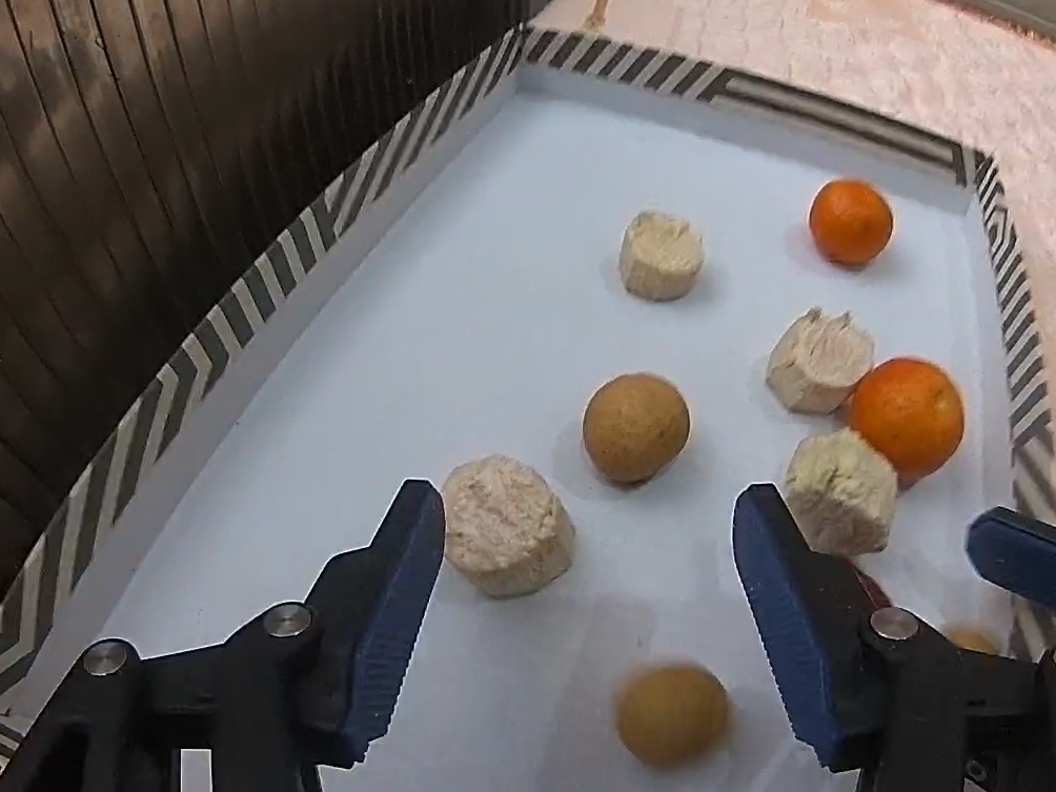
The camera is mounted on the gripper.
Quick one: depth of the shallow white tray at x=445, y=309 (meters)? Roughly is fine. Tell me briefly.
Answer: In camera coordinates, the shallow white tray at x=445, y=309 has a depth of 0.20 meters.
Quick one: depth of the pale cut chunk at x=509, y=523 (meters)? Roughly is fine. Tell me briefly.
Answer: In camera coordinates, the pale cut chunk at x=509, y=523 has a depth of 0.14 meters.
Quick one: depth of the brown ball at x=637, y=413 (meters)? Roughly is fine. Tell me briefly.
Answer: In camera coordinates, the brown ball at x=637, y=413 has a depth of 0.15 meters.
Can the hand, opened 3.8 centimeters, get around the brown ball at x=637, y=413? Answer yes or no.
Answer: yes
